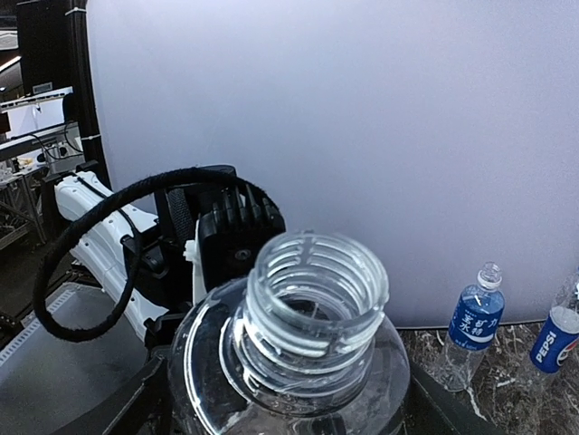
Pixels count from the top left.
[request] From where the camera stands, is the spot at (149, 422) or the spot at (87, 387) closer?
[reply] The spot at (149, 422).
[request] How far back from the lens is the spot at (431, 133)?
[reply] Approx. 16.2 inches.
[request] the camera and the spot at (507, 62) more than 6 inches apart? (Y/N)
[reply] Y.
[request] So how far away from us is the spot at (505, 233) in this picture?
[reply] Approx. 17.4 inches.
